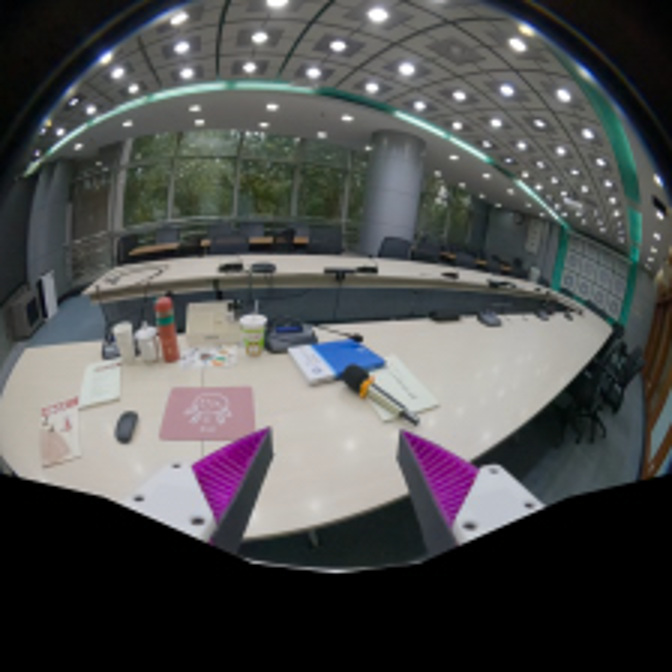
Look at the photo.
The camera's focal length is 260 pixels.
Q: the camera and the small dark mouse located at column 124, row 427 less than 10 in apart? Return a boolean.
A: False
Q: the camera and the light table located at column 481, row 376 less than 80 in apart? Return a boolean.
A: True
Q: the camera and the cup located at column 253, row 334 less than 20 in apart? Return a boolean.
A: False
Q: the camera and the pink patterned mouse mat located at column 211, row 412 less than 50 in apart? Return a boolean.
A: True
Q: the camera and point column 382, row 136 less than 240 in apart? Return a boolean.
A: True
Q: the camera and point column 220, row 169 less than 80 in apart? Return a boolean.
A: False
